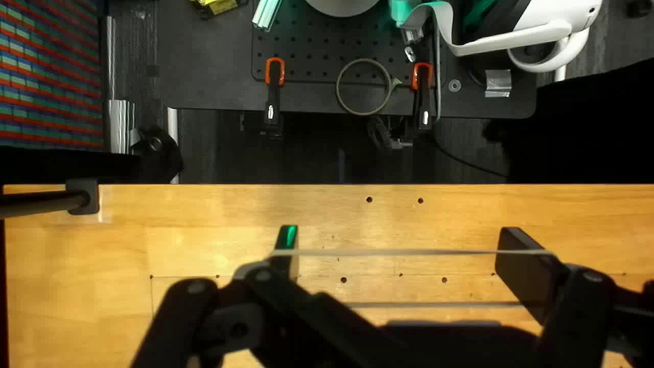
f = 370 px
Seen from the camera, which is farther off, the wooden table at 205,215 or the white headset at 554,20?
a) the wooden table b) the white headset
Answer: a
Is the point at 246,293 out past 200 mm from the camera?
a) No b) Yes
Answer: a
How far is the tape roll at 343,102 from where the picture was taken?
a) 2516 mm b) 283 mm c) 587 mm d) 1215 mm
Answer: c
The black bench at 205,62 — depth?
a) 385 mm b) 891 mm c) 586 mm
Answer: c
